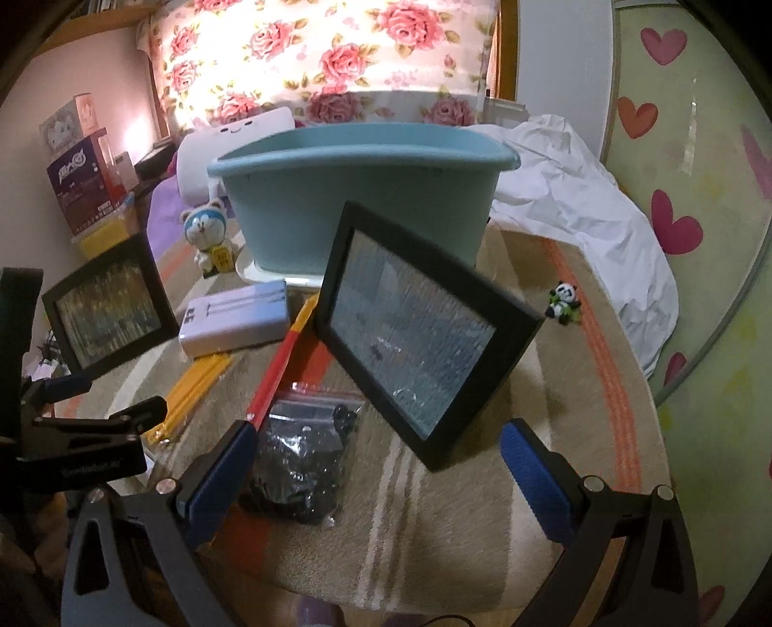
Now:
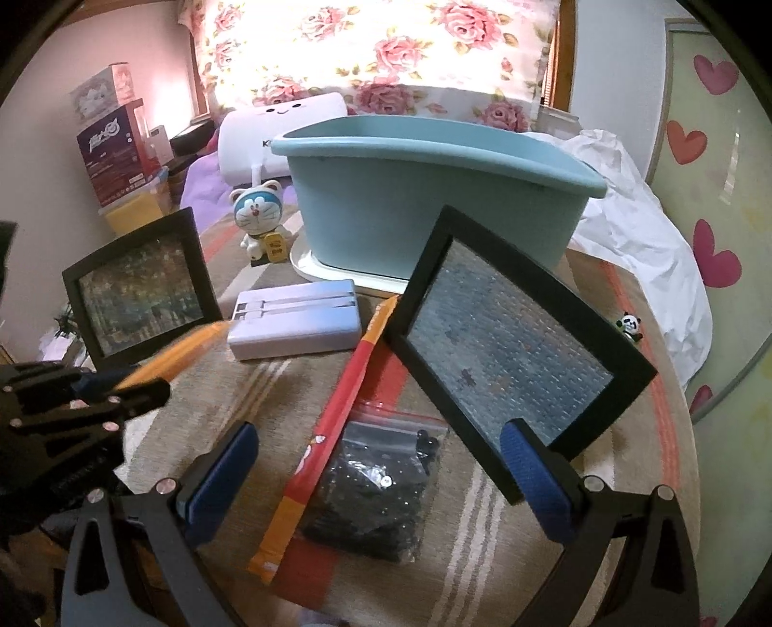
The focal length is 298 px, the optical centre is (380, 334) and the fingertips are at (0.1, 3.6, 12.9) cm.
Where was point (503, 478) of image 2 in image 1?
[418, 445]
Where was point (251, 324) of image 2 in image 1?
[197, 325]
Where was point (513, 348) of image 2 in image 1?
[407, 318]
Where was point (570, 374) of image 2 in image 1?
[457, 333]
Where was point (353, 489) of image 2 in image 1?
[277, 460]
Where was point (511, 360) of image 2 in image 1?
[407, 329]
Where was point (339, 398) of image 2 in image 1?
[268, 382]
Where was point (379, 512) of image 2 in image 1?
[299, 479]
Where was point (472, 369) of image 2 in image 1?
[378, 344]
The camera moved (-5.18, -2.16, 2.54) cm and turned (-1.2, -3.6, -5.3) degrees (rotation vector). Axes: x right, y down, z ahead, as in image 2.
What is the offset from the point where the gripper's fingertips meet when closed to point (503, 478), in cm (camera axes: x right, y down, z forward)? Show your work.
Match in image 1: (418, 445)
Lens distortion: too large to triangulate
Depth by eye ~ 17.7 cm
Right of the camera ~ 8.5 cm
Down from the camera ~ 10.0 cm
From the fingertips = (right, down, depth) - fingertips = (8.5, 10.0, 17.7) - (0.1, 3.6, 12.9) = (8.4, 6.4, 4.8) cm
Between the fingers? no
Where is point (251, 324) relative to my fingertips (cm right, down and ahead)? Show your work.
Match in image 1: (197, 325)
Lens distortion: too large to triangulate
Depth by eye ~ 24.5 cm
Right of the camera ~ -11.4 cm
Down from the camera ~ -0.8 cm
From the fingertips = (right, down, depth) - fingertips = (-11.4, -0.8, 24.5) - (0.1, 3.6, 12.9) = (-11.5, -4.4, 11.6) cm
Between the fingers? no
